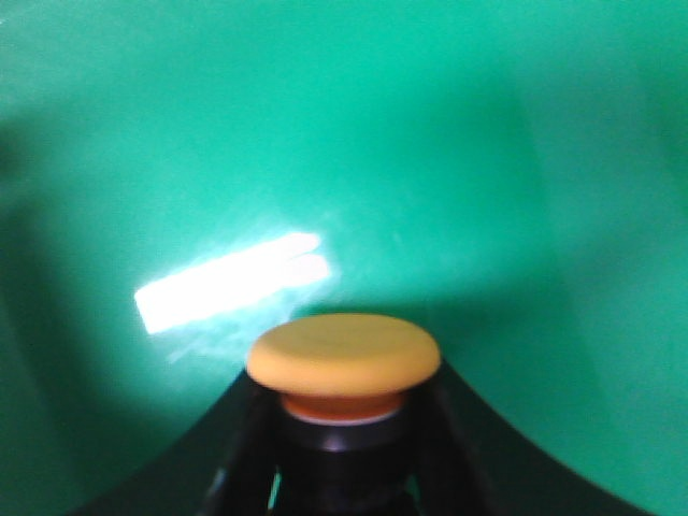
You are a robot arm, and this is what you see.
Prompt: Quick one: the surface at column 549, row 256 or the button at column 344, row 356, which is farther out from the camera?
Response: the surface at column 549, row 256

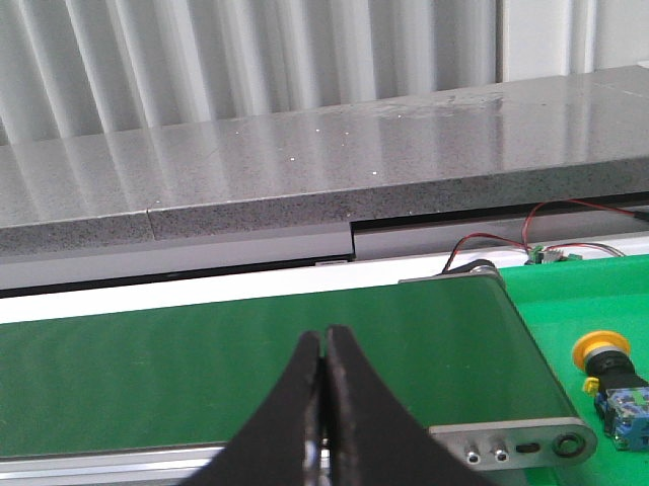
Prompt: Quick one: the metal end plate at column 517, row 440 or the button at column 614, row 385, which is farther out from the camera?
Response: the button

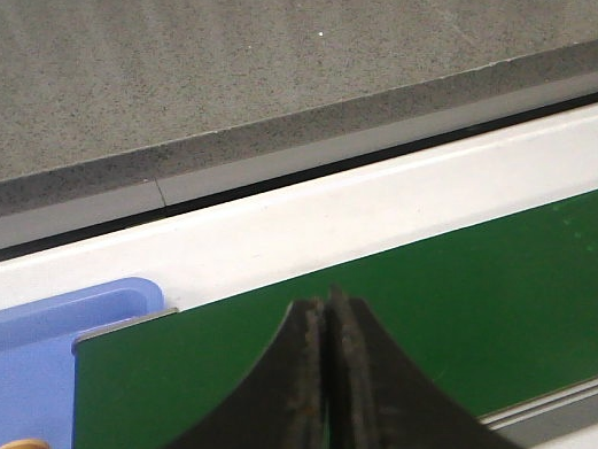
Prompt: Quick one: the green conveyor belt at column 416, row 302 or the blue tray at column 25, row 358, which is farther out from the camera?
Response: the blue tray

